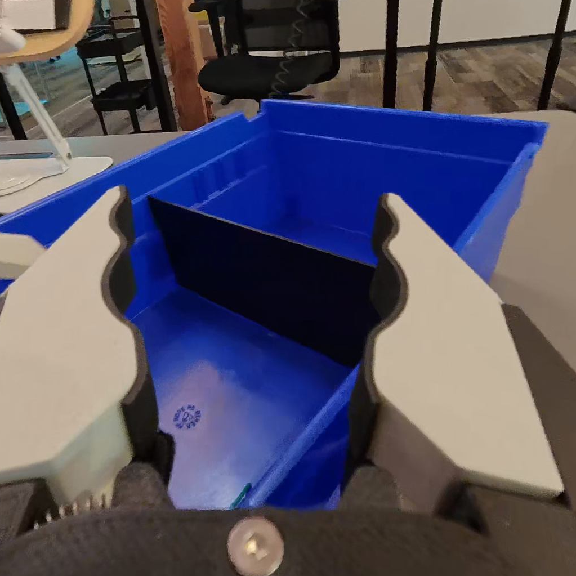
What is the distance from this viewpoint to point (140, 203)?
0.283m

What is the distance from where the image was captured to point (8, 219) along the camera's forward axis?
9.08 inches

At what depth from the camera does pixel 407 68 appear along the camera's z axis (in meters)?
3.654

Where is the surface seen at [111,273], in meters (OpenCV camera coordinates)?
(-0.038, -0.004, 0.094)

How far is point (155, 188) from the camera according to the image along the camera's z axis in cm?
29.3

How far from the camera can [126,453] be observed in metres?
0.074

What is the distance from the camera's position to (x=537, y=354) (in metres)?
0.084

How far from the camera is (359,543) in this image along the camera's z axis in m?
0.055

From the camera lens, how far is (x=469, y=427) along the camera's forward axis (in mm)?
72

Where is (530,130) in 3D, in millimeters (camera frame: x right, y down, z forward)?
(139, -95, 265)

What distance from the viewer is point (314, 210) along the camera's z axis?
0.382m

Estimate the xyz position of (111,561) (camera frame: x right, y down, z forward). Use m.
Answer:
(-0.019, 0.028, 0.051)
